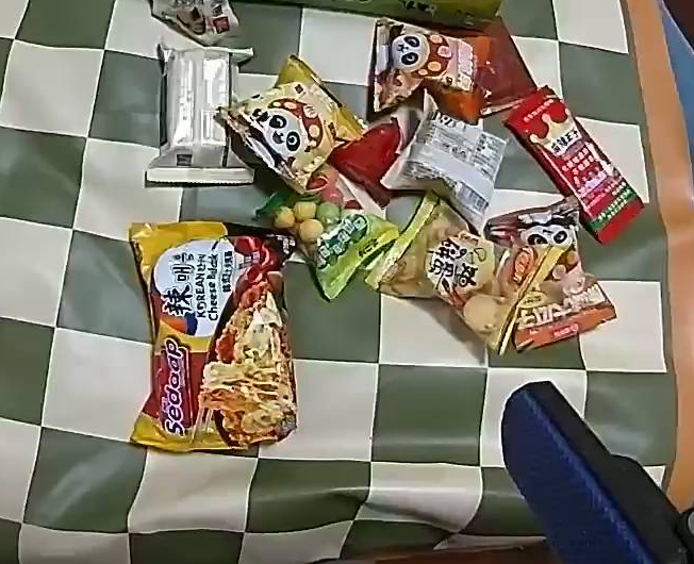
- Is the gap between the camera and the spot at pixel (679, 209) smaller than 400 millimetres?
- No.
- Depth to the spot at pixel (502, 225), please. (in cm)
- ~59.5 centimetres.
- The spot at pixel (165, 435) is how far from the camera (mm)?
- ~471 millimetres.
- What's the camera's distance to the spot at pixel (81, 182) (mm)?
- ~494 millimetres.
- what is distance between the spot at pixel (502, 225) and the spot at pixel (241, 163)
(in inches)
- ~9.6 inches.
